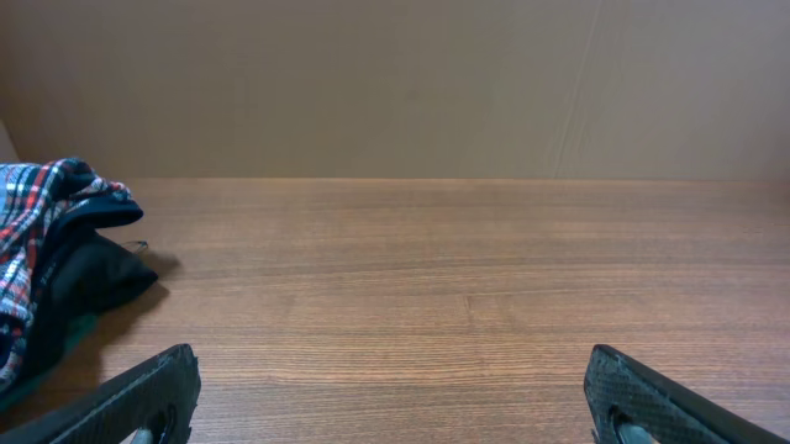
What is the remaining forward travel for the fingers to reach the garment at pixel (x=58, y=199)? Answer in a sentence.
Counting only the direction the gripper points, the garment at pixel (x=58, y=199) is ahead of the jaw tips by 23.0 cm.
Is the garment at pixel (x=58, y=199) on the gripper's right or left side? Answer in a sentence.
From the hand's current position, the garment at pixel (x=58, y=199) is to the left.
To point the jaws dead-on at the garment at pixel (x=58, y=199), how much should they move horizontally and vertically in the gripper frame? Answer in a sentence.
Aligning the claw with the garment at pixel (x=58, y=199) in the gripper's own frame takes 27.8 cm left and 5.3 cm down.
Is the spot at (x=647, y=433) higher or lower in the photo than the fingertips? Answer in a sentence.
In the photo, the spot at (x=647, y=433) appears lower than the fingertips.
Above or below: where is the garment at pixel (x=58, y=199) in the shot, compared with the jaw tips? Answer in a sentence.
The garment at pixel (x=58, y=199) appears above the jaw tips in the shot.
